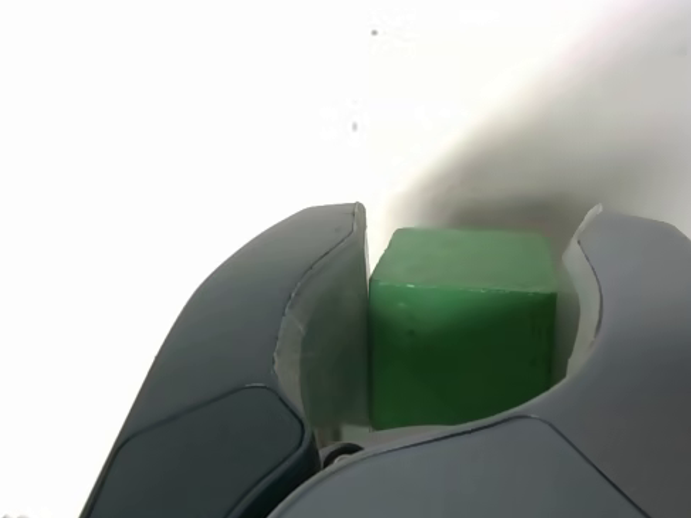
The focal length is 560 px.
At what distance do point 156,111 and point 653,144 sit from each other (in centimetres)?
19.7

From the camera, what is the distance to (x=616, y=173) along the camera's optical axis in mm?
214

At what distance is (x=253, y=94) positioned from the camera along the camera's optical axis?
22.0 cm

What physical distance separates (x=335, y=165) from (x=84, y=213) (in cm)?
11.3

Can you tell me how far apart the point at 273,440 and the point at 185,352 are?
0.023m

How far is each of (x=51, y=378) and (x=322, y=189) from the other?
0.542ft

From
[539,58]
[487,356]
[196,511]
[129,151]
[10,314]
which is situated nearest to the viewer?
[196,511]

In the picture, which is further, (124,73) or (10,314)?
(10,314)

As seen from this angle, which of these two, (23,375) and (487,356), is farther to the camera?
(23,375)

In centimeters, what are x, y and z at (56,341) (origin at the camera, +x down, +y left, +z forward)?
(3.9, 13.7, 26.6)

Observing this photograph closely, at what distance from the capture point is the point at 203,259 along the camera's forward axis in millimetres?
245

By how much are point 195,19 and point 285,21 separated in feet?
0.116

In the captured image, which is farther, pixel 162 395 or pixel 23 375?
pixel 23 375

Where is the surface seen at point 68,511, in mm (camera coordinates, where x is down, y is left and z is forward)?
(135, 148, 298)

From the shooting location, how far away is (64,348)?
267mm

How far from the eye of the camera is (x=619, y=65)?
7.94 inches

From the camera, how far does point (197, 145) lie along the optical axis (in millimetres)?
230

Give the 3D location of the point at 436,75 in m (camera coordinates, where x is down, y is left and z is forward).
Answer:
(-0.070, -0.035, 0.210)

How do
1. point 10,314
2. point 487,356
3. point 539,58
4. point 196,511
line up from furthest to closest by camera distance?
point 10,314
point 539,58
point 487,356
point 196,511

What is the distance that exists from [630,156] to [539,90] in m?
0.045

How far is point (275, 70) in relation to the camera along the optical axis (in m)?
0.216

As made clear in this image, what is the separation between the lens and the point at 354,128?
22.0cm

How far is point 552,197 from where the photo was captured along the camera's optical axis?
0.219m
